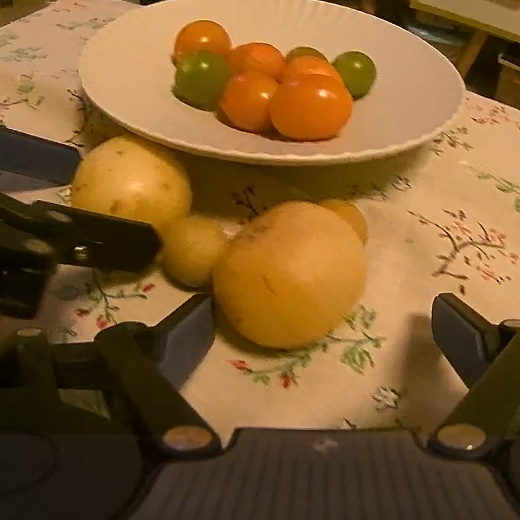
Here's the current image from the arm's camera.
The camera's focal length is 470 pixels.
Q1. If the items were numbered upward starting from the bottom of the picture, which of the orange fruit at (311, 107) or the larger tan fruit at (290, 276) gets the smaller number?
a: the orange fruit
b: the larger tan fruit
A1. b

Q2. If you slide a card upward over the picture from the bottom, which of the larger tan fruit at (290, 276) or the orange fruit at (311, 107) disappears sooner?
a: the larger tan fruit
b: the orange fruit
A2. a

